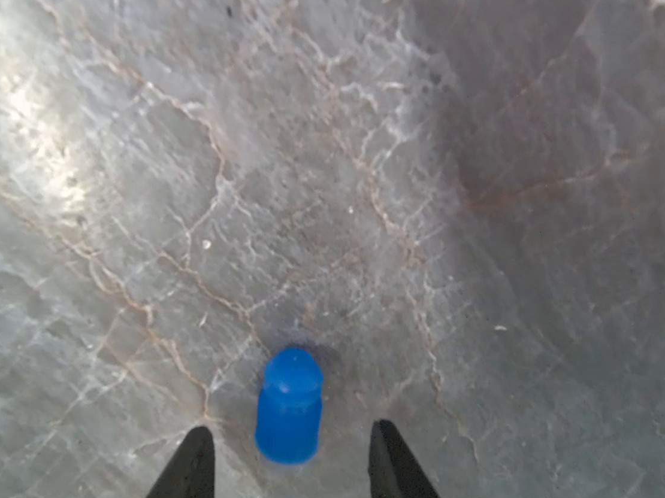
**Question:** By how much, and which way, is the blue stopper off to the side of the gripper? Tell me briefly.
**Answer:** Approximately 0.1 centimeters to the left.

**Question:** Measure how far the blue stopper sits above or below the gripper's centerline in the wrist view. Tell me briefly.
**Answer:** Target offset 0.9 centimeters up.

